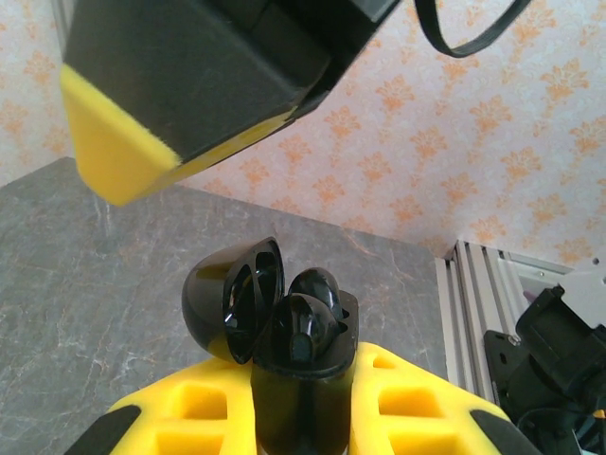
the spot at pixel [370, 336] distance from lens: 18 in
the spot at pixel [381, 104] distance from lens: 23 in
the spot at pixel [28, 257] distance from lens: 19 in
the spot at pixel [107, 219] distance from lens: 22 in
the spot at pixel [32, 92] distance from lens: 24 in
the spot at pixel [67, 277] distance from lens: 18 in
